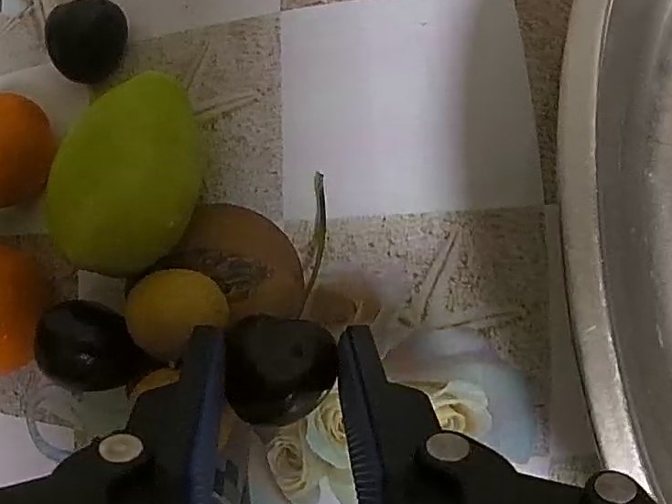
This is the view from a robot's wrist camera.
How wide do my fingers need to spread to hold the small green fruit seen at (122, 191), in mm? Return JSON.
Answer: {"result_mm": 37}
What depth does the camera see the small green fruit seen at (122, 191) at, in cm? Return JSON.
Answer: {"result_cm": 12.5}
